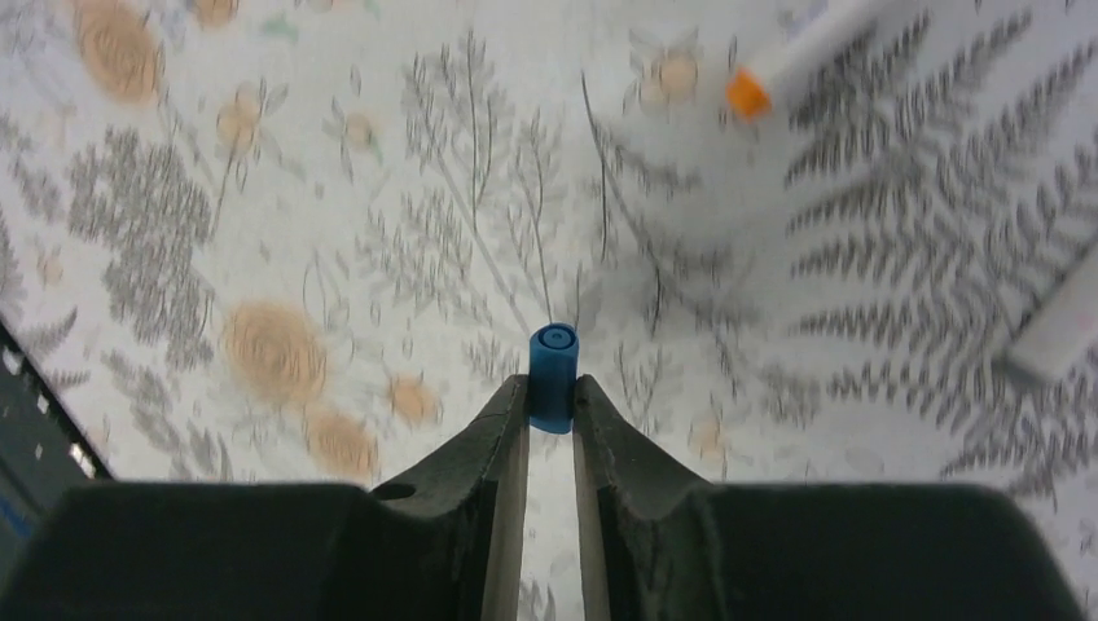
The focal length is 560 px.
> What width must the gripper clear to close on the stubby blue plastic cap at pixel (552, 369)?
About 1.2 cm across.
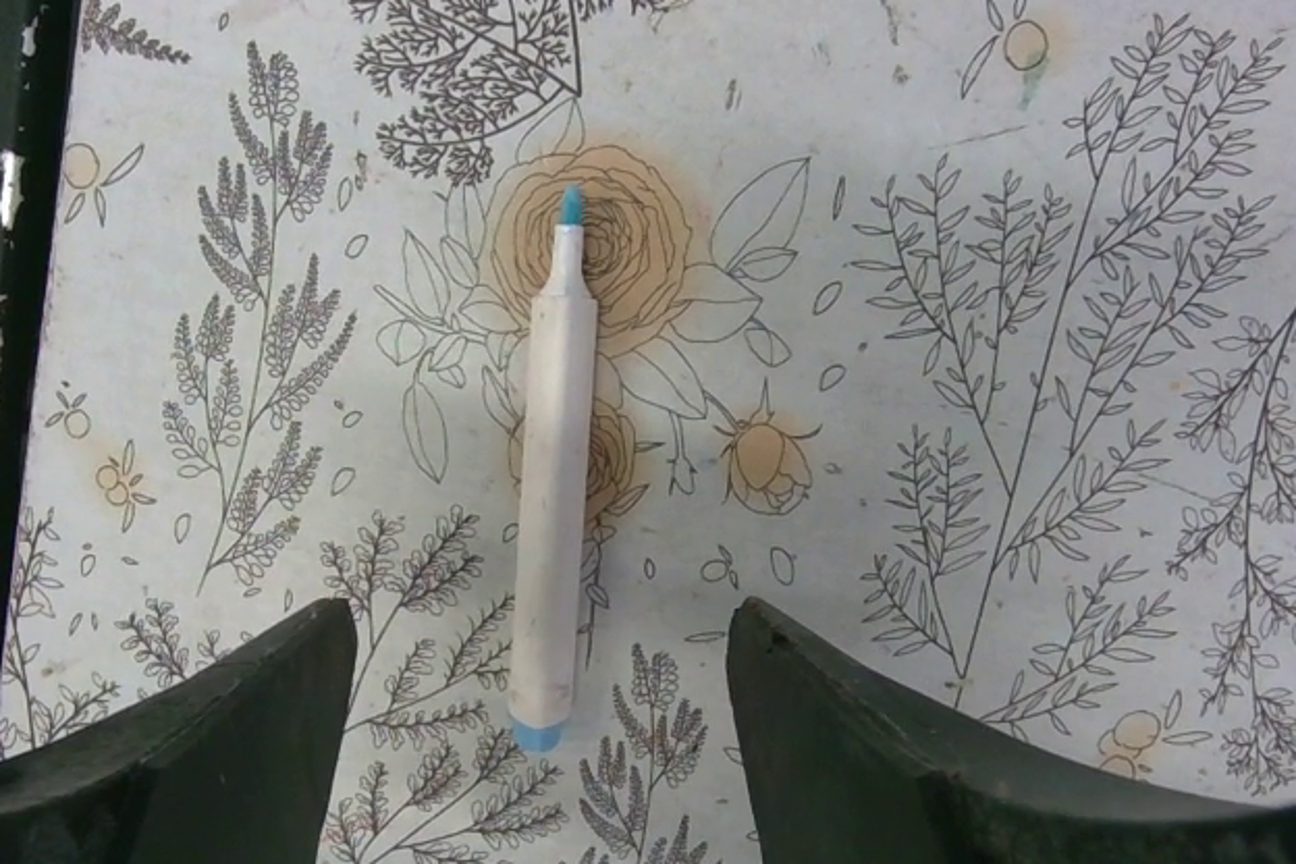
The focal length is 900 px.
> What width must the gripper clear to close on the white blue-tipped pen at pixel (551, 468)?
About 1.3 cm across.
